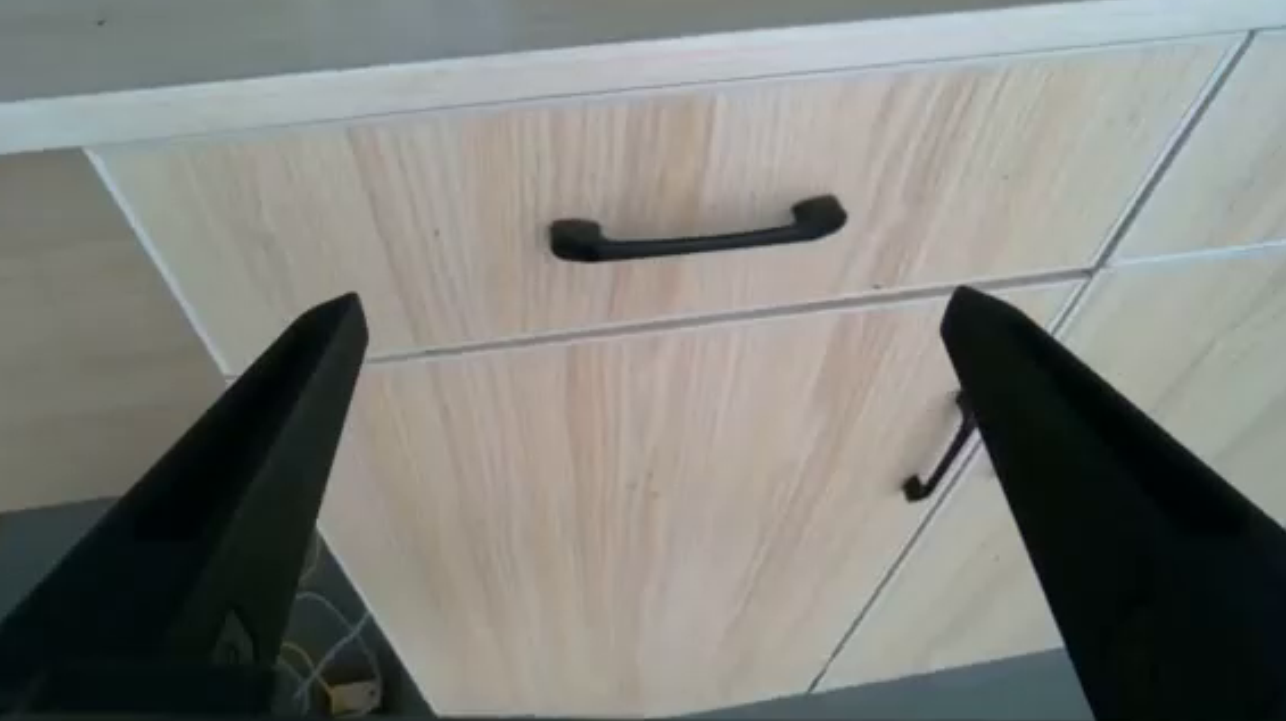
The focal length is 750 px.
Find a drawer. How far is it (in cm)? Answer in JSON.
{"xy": [984, 160], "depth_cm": 34.9}
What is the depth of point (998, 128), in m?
0.333
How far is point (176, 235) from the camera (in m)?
0.278
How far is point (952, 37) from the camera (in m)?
0.296
